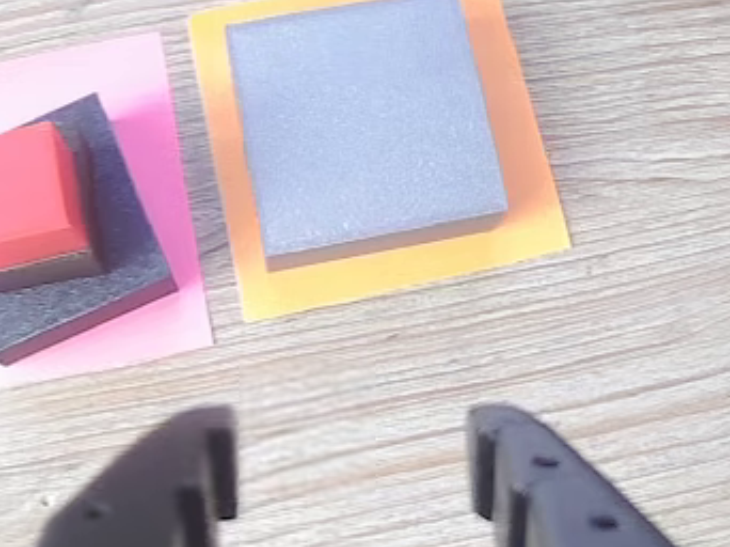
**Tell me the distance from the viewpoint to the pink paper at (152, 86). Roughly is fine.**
290 mm

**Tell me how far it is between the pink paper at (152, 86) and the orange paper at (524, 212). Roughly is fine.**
224 mm

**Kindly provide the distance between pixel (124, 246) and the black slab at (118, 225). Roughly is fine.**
12 mm

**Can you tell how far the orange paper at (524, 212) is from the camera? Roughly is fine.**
290 mm

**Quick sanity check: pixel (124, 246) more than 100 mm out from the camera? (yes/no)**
yes

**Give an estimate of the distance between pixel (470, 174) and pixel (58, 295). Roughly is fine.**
217 mm

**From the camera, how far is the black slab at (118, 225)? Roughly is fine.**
268 mm

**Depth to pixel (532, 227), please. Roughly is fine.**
289 mm

